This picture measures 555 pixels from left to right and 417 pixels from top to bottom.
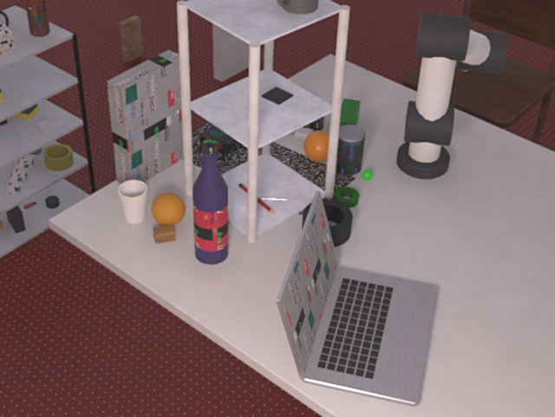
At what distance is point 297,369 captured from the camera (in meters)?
1.734

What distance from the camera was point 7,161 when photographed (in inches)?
117.59

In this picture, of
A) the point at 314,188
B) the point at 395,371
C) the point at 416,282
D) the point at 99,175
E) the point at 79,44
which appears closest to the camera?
the point at 395,371

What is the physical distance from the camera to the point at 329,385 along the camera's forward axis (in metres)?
1.739

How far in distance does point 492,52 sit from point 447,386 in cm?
88.8

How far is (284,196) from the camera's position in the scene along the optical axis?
2196mm

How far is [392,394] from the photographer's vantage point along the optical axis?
5.655 feet

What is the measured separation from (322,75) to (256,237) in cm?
76.7

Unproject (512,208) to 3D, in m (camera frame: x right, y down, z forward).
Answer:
(0.571, -0.001, 2.198)

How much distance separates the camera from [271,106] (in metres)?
2.049

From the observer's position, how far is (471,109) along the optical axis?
3.125 meters

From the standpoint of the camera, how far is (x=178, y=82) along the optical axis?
2167mm

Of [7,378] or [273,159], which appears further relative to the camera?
[7,378]

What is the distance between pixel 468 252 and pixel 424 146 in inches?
12.55

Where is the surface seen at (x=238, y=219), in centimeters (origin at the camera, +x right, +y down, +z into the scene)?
(-9.1, 2.6, 212.4)

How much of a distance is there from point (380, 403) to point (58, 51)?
119.19 inches

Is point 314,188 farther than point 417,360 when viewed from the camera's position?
Yes
